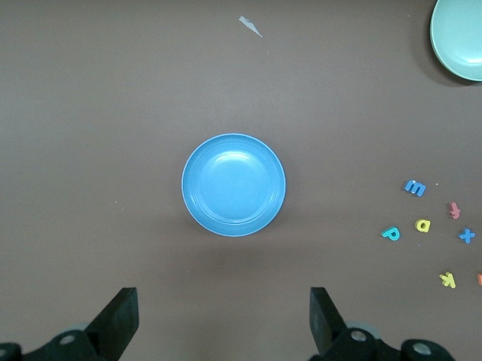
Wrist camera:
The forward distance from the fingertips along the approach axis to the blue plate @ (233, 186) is 41 centimetres.
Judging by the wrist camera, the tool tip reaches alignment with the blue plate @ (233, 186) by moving up.
